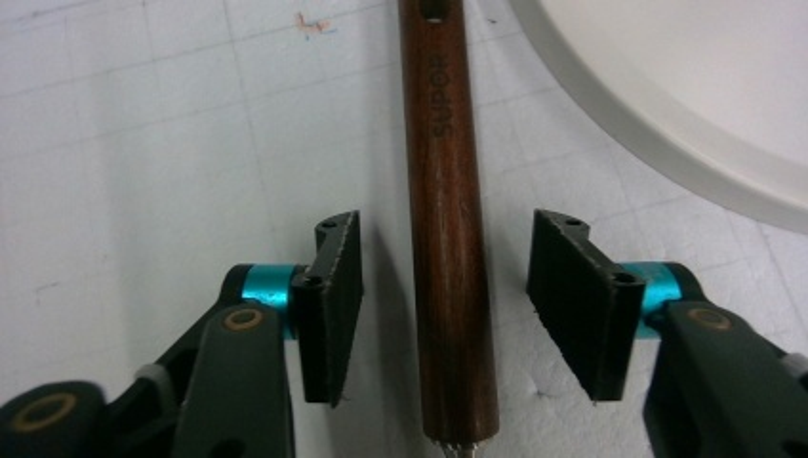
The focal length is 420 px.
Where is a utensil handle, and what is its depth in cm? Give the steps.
Position in the image: (448, 237)
Edges: (413, 230), (481, 226)
Apparent span = √((481 − 413)² + (230 − 226)²) = 68 px
Actual span ≈ 1.6 cm
Depth = focal length × actual span ÷ apparent span = 420 × 1.6 ÷ 68 = 9.9 cm
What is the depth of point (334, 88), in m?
0.12
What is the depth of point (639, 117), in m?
0.11
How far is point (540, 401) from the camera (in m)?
0.10
